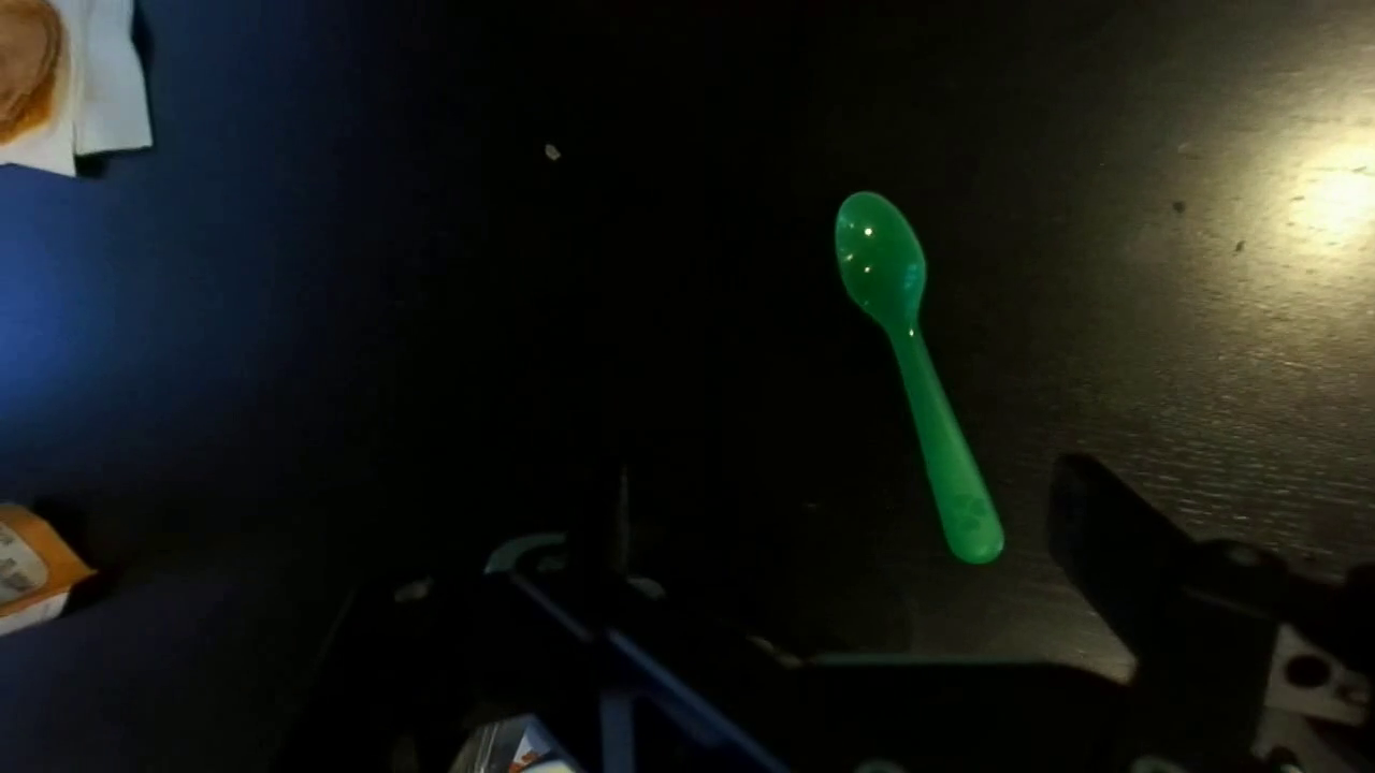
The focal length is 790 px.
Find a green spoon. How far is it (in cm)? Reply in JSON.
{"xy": [881, 256], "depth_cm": 30.7}
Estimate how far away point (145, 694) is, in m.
0.53
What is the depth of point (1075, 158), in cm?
29.7
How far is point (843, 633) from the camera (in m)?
0.35
